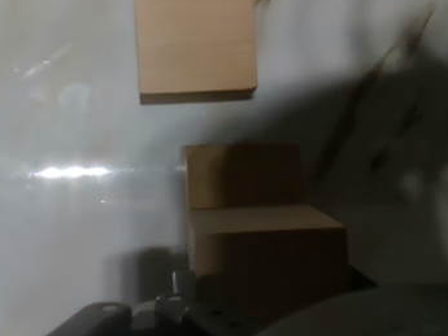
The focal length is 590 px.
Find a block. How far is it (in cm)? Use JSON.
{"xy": [194, 11], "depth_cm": 24.5}
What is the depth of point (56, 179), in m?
0.288
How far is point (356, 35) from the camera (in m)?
0.296
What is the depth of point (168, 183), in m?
0.291
